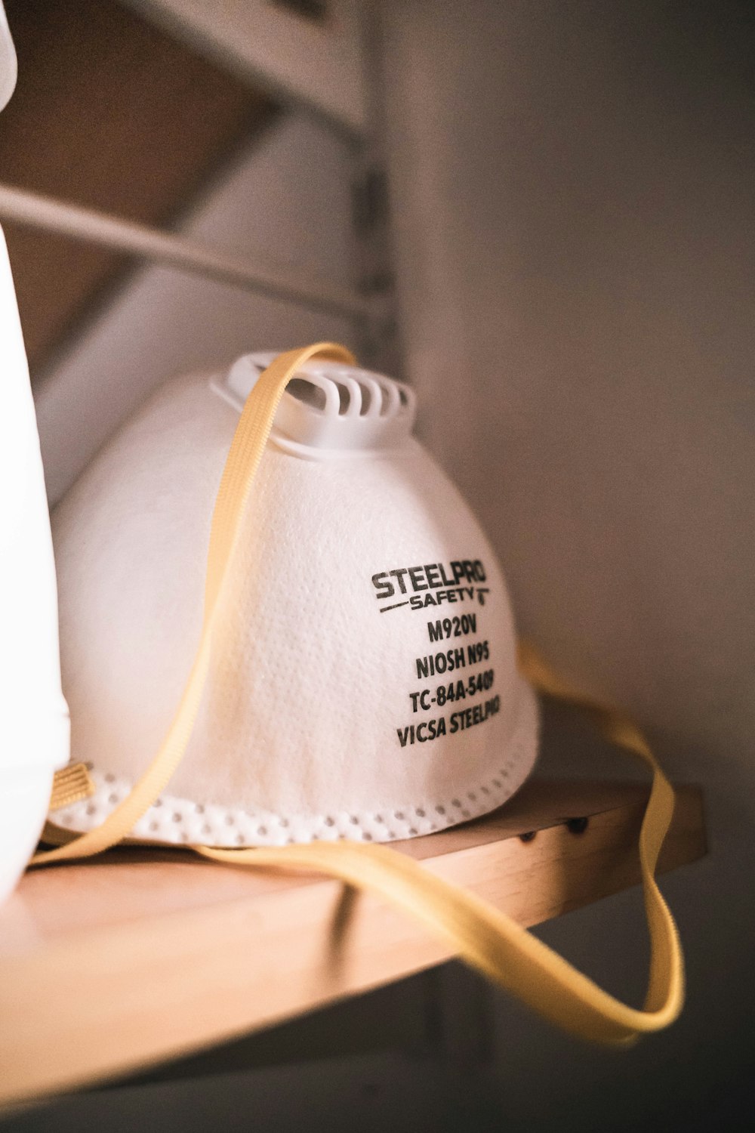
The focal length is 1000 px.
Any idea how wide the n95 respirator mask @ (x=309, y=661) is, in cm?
~12.0 cm
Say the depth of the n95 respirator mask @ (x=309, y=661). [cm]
~21.2 cm
